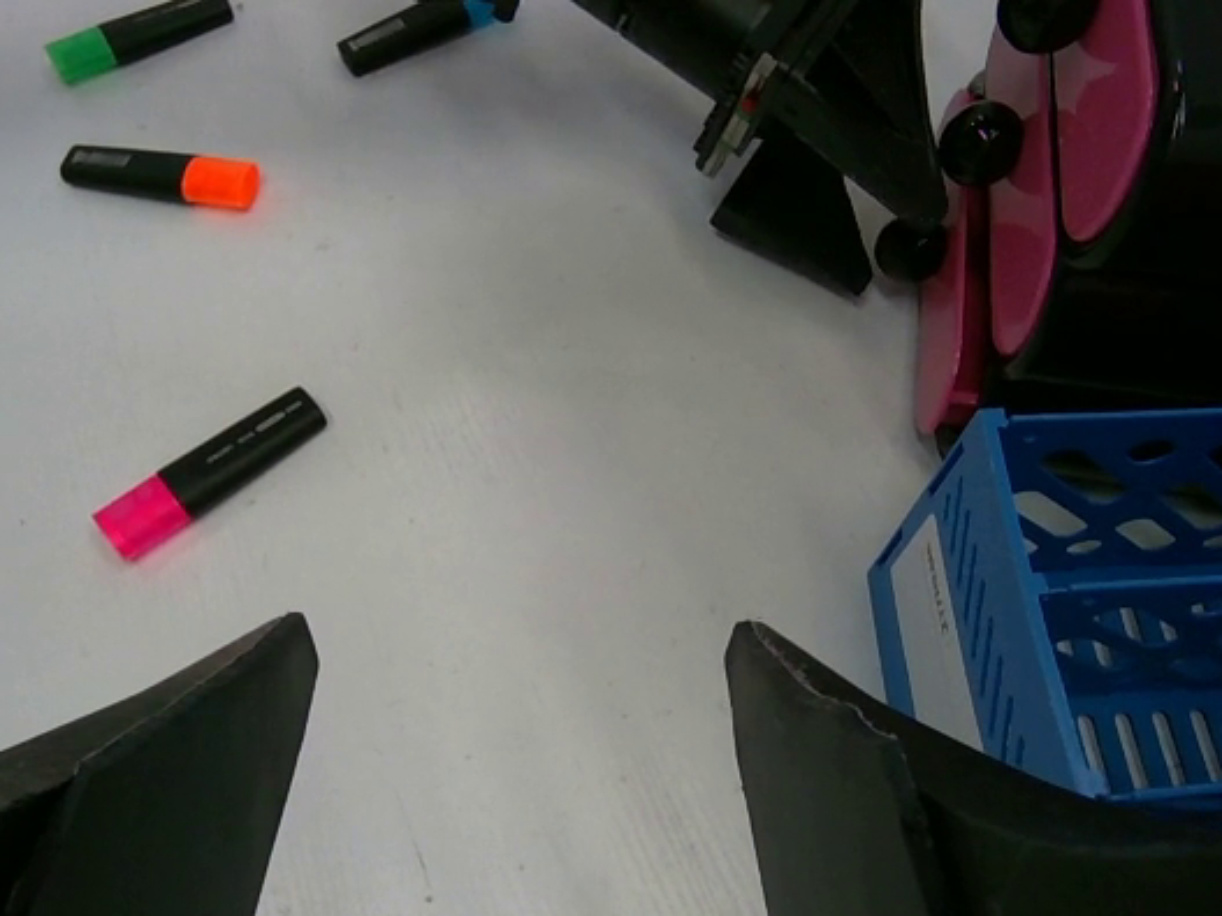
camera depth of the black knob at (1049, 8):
11in
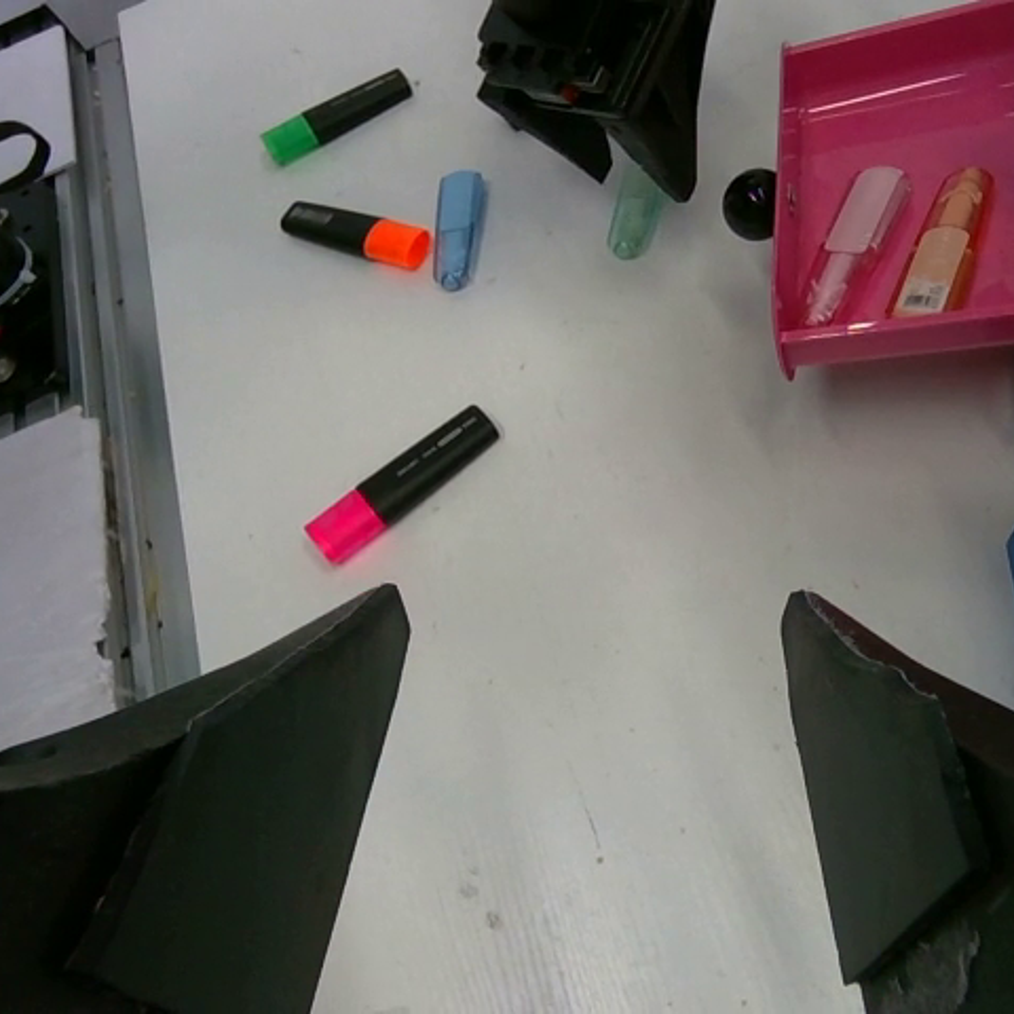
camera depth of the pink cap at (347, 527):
16in
